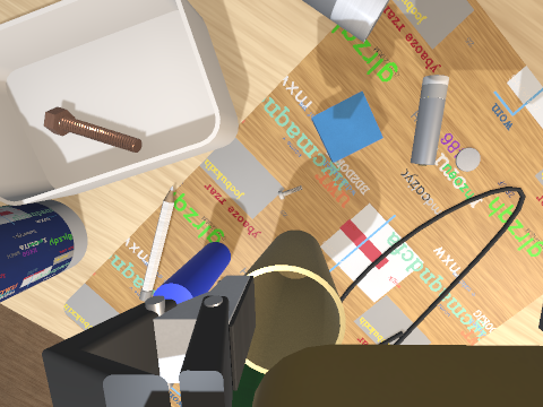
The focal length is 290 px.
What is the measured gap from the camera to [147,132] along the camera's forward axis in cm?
25.0

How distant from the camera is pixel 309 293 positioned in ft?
0.740

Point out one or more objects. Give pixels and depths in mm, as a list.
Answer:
- cylinder (197, 274): 203 mm
- coin (467, 159): 215 mm
- block (347, 127): 205 mm
- pencil (157, 245): 262 mm
- cup (293, 301): 224 mm
- battery (429, 120): 200 mm

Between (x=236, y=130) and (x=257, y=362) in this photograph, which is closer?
(x=257, y=362)

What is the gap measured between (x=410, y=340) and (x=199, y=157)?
0.253 metres

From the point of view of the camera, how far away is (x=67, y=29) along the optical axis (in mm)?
221

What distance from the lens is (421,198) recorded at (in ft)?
0.749

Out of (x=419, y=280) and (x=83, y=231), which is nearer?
(x=419, y=280)

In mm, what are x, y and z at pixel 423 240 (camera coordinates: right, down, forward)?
(133, 32, 235)

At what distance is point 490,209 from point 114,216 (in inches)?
12.86

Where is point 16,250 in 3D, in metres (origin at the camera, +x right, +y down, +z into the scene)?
(-0.174, 0.032, 0.221)

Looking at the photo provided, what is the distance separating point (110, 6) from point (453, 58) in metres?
0.248

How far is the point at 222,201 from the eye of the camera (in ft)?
0.837

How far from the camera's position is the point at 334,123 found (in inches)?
8.12

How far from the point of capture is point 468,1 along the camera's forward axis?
0.646 feet

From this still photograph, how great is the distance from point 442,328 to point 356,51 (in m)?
0.253

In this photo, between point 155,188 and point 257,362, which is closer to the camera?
point 257,362

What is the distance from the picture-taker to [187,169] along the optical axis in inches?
10.03
